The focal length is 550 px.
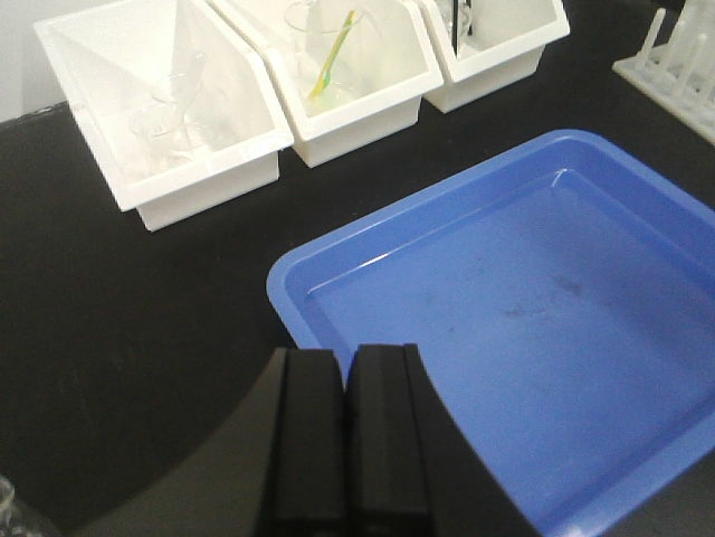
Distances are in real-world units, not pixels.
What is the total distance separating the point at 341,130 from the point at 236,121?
103mm

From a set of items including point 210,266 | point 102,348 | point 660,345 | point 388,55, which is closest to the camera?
point 660,345

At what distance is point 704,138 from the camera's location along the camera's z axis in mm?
533

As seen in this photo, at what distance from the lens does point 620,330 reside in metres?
0.396

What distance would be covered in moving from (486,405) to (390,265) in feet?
0.438

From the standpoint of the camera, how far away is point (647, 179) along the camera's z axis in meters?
0.453

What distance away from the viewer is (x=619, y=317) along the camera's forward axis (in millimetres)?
403

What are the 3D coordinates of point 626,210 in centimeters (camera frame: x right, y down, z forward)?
(23.9, -3.2, 47.1)

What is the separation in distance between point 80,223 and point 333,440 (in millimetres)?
482

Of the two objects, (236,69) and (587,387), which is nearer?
(587,387)

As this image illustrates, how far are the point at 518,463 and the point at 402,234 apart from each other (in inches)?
7.54

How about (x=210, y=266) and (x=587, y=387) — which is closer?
(x=587, y=387)

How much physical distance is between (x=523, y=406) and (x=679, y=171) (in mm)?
292

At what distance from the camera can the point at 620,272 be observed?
43.0 cm

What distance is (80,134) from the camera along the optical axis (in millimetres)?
593

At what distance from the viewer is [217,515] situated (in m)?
0.066

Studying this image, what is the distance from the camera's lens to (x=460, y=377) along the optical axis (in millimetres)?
380

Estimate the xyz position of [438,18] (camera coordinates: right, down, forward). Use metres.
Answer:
(0.087, -0.213, 0.511)

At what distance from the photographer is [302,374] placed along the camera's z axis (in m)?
0.108

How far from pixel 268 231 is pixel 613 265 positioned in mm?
284

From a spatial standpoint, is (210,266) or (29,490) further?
(210,266)

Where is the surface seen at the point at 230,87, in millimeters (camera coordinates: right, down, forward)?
(-107, -150, 515)

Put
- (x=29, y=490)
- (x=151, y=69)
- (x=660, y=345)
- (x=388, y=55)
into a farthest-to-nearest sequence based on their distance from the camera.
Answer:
(x=151, y=69) → (x=388, y=55) → (x=660, y=345) → (x=29, y=490)
